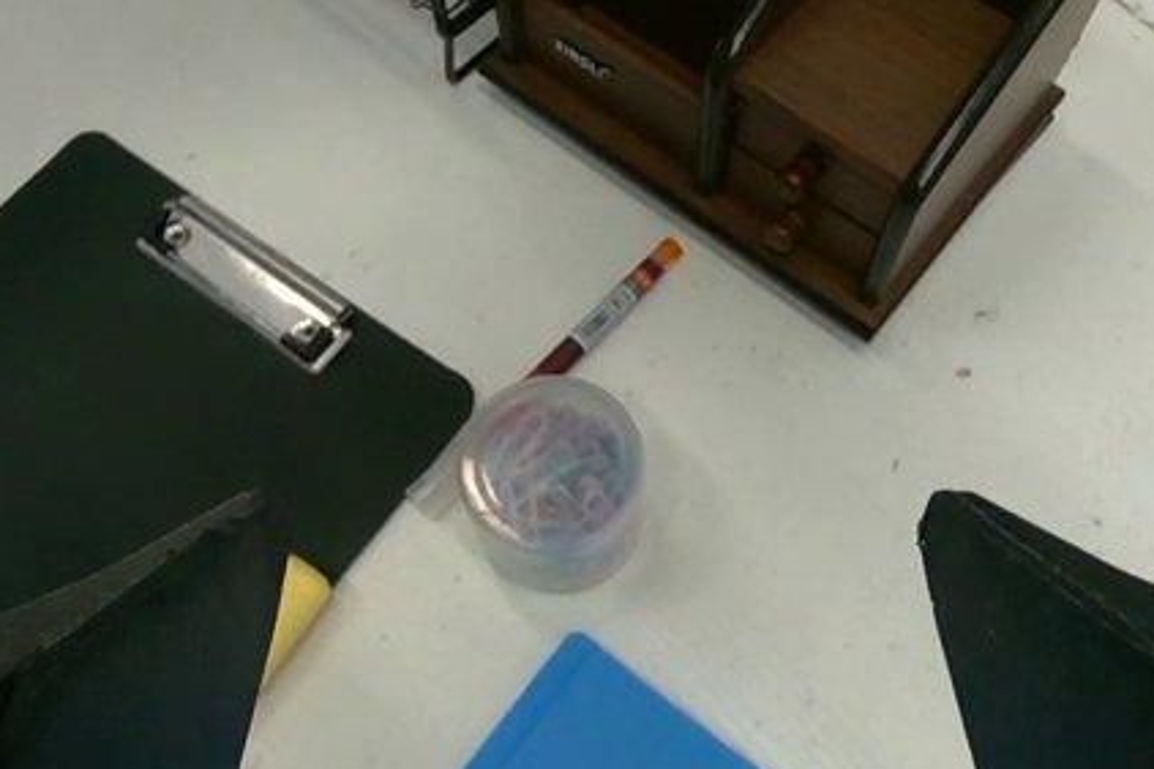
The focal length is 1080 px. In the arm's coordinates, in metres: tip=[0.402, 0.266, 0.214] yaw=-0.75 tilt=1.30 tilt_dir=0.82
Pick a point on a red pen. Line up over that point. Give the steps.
Red pen: at (609, 309)
Where the gripper would land: (611, 732)
Error right in the picture ≈ 0.000 m
Error up in the picture ≈ 0.152 m
Picture right, in the arm's axes = (cos(yaw), sin(yaw)) = (cos(-0.75), sin(-0.75)) = (0.732, -0.682)
Picture up, in the arm's axes = (-sin(yaw), cos(yaw)) = (0.682, 0.732)
Move = error right × picture right + error up × picture up = 0.000 × (0.732, -0.682) + 0.152 × (0.682, 0.732) = (0.104, 0.111) m
New position = tip + move = (0.402, 0.266) + (0.104, 0.111) = (0.506, 0.377) m
Length of the move = √(0.104² + 0.111²) = 0.152 m
Lined up already (within 0.02 m)? 0.152 ≥ 0.02, so no
